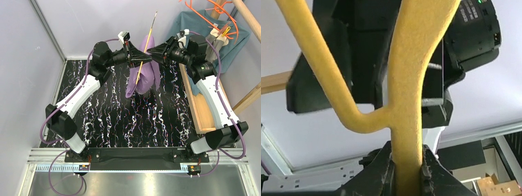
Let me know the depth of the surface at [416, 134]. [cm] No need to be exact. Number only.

10

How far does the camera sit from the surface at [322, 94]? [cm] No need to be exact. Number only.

14

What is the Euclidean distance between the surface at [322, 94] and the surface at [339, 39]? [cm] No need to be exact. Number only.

4

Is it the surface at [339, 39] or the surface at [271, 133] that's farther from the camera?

surface at [271, 133]

